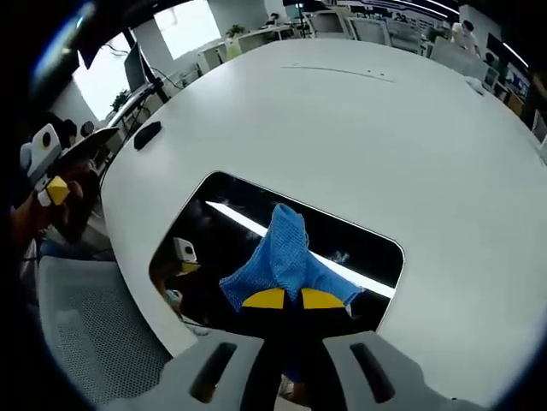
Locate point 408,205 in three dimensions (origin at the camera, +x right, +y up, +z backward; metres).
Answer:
(0.122, 0.002, -0.143)

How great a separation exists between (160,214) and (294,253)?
205 millimetres

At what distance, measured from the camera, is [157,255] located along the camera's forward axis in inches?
6.76

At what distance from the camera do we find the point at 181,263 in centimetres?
15.9

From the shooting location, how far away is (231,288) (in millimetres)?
110

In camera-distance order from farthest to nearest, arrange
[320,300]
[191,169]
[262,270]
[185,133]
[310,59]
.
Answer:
1. [310,59]
2. [185,133]
3. [191,169]
4. [262,270]
5. [320,300]

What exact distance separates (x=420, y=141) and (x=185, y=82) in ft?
15.568

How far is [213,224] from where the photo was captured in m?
0.173

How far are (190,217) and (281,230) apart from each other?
130 millimetres

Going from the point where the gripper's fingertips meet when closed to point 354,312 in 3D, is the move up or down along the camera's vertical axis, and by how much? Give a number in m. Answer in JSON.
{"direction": "down", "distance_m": 0.022}

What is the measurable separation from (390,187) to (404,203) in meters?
0.022

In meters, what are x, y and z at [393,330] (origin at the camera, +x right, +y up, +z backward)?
(0.087, -0.096, -0.095)

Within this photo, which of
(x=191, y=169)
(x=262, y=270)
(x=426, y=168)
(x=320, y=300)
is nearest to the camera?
(x=320, y=300)

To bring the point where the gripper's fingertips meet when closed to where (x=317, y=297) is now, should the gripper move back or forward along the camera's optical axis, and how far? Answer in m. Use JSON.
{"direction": "back", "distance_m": 0.039}

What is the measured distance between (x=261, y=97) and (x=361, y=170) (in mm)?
256

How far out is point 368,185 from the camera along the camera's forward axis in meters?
0.163

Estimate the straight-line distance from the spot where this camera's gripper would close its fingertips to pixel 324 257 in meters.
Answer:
0.028

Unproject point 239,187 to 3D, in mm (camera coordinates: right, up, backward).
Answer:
(-46, 22, -189)

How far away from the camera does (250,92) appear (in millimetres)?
331

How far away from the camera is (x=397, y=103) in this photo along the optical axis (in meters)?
0.230

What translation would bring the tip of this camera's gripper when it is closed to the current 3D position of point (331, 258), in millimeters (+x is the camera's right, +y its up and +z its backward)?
(27, 16, -6)

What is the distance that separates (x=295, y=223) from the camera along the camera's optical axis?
10.9cm

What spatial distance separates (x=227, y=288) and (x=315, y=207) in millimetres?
99

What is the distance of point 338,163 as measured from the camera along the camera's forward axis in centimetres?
18.4

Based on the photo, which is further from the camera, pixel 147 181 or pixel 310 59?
pixel 310 59

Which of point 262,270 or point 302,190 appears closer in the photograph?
point 262,270
